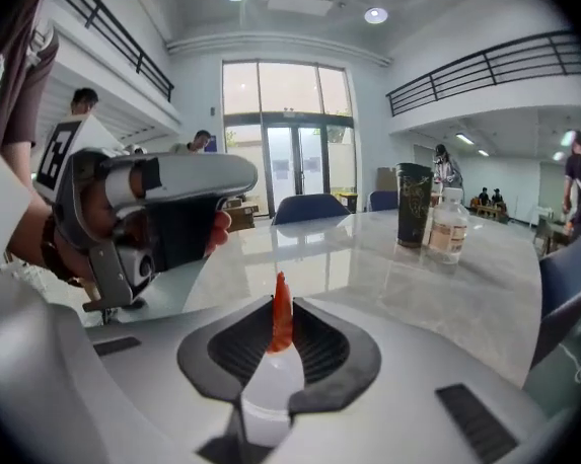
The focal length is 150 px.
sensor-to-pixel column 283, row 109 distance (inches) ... 126.0
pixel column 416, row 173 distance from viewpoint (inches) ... 10.2
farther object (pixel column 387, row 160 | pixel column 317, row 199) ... pixel column 387, row 160
